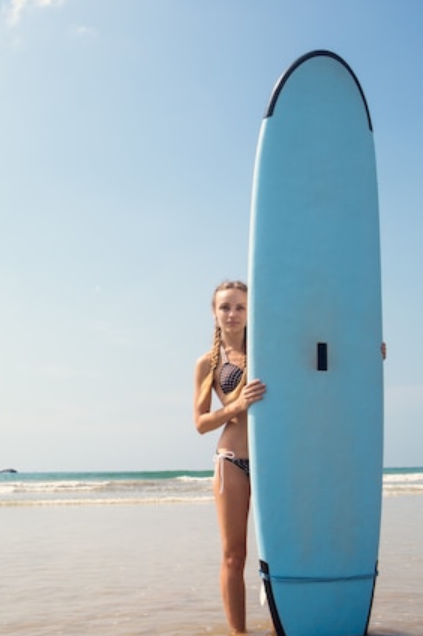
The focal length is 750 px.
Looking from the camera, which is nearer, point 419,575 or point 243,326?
point 243,326

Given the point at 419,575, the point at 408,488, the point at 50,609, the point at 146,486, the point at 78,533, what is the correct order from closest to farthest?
the point at 50,609 < the point at 419,575 < the point at 78,533 < the point at 408,488 < the point at 146,486

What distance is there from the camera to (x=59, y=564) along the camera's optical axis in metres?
6.06

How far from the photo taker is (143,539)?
316 inches

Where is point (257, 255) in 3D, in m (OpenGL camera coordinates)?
(0.23, 0.31, -3.76)

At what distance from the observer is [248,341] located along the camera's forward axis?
3696mm

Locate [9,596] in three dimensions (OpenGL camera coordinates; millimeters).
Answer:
(-1266, -1743, -4746)

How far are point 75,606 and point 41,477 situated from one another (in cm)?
4664

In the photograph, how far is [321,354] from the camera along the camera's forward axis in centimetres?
369

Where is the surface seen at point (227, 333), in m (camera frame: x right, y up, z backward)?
(0.08, -0.08, -3.93)

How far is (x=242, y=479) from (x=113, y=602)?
4.84 ft

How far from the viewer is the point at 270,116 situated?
386 cm

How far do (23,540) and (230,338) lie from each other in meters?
5.07

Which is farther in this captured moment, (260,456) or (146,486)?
(146,486)

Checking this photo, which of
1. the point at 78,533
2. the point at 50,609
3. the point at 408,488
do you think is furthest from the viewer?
the point at 408,488

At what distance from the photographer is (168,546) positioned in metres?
7.34

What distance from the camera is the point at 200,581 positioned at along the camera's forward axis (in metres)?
5.35

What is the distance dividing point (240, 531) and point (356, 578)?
590 millimetres

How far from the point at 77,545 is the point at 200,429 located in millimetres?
4312

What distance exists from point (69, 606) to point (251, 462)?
1.63 meters

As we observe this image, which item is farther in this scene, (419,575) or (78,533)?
(78,533)

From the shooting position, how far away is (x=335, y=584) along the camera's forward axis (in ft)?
11.8

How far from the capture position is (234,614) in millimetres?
3715
